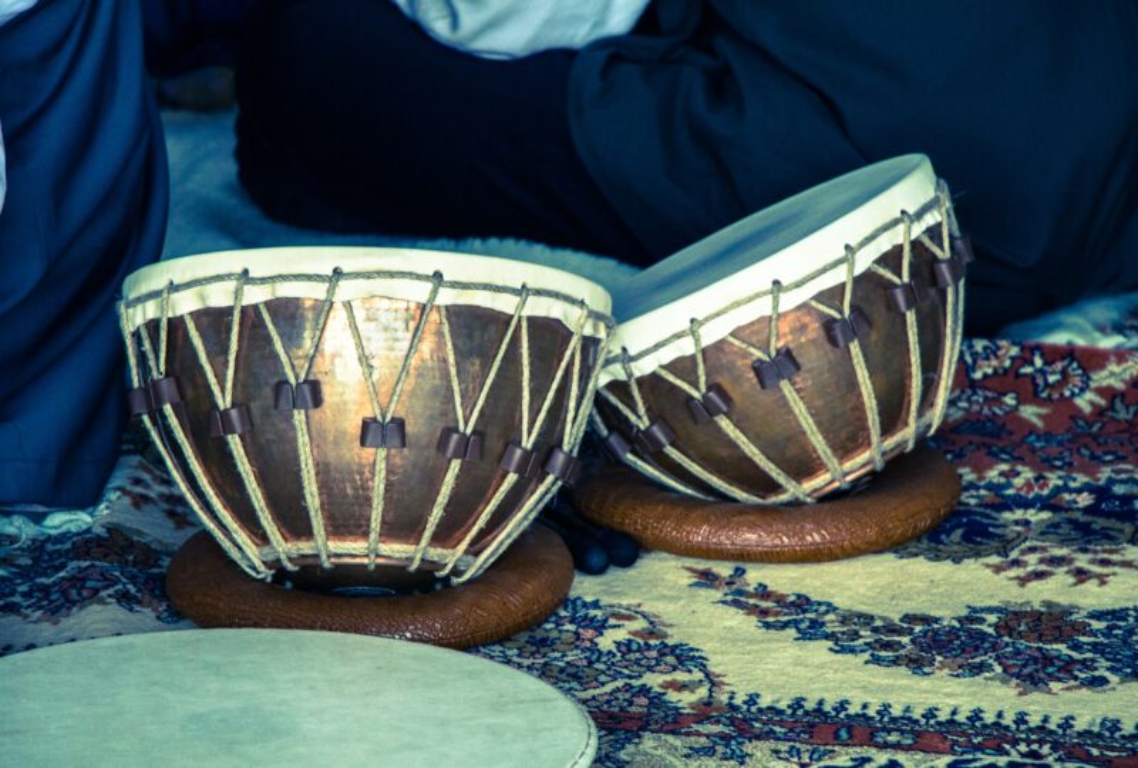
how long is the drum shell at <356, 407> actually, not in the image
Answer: 0.24 m.
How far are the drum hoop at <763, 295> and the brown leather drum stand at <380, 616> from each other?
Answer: 0.31 m.
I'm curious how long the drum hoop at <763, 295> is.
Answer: 0.24 m.
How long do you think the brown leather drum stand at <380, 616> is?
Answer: 0.24 m.
